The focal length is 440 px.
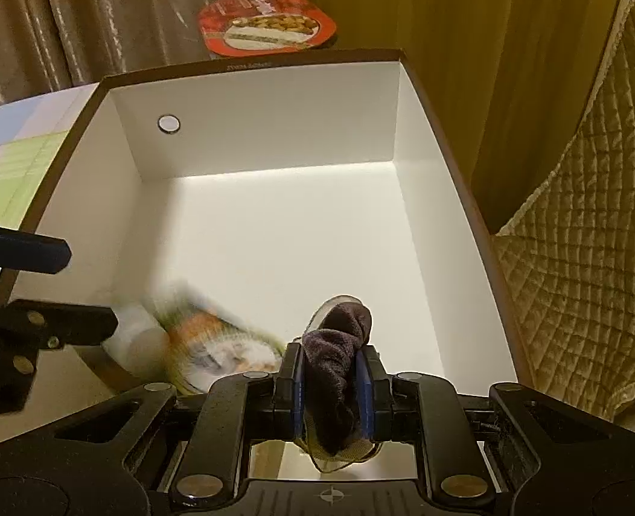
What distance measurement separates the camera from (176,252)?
35.2 cm

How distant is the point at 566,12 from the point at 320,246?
56.4cm

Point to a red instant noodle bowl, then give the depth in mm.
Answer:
[267,23], 420 mm

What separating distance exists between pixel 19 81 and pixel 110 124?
146.7 cm

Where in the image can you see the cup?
(136, 343)

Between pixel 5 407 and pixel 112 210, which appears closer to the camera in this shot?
pixel 5 407

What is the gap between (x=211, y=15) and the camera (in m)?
0.450

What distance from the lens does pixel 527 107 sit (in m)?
0.684

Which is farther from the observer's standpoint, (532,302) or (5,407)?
(532,302)

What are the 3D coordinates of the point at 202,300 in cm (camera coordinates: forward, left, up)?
(32.1, 8.4, -3.1)

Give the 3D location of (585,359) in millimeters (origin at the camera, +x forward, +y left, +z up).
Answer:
(590, -407, -157)

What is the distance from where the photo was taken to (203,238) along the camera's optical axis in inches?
14.14

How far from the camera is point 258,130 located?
14.62 inches

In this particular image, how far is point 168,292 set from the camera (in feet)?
1.074

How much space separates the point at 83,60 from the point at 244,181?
1.342m

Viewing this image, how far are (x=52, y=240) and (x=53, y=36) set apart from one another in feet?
4.868

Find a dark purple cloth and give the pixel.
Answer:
[338, 331]

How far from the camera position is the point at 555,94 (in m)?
0.664

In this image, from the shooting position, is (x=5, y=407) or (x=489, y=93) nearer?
(x=5, y=407)

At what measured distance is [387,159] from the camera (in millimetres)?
401
